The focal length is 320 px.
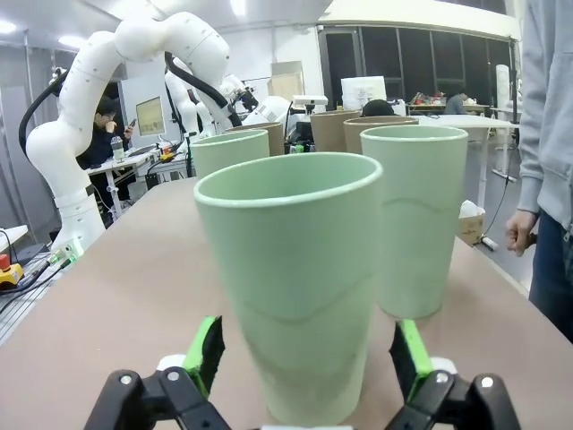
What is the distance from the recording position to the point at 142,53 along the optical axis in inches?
24.08

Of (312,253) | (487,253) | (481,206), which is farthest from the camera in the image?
(481,206)

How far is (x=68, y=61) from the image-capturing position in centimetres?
388.6

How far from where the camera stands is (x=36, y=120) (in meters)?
3.291

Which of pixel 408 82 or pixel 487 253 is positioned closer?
pixel 487 253

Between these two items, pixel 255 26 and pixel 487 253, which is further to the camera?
pixel 255 26

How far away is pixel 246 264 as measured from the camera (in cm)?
12.7

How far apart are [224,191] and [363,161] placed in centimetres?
7.5

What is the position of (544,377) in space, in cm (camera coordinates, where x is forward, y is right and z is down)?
(16.9, 19.7, 11.5)

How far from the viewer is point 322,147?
1.743ft

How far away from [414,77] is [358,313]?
20.691 feet

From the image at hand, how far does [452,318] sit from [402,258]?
0.082m

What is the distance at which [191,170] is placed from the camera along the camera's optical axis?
91.06 inches

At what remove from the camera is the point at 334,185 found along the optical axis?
181 millimetres

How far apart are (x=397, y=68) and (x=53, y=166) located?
19.599 feet

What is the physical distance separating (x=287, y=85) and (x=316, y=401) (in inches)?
91.97

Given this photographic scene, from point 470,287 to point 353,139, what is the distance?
20.5 centimetres

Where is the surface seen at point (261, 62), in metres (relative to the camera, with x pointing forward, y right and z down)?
(5.291, -0.449, -2.978)

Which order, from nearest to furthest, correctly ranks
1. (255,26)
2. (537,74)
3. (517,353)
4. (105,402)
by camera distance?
(105,402) < (517,353) < (537,74) < (255,26)

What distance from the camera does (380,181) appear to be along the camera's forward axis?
0.426 ft

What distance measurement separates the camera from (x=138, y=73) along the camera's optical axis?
5.291 metres

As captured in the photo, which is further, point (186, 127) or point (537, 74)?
point (186, 127)

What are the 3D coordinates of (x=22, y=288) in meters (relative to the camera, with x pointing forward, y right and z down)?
(0.648, -0.712, 0.168)
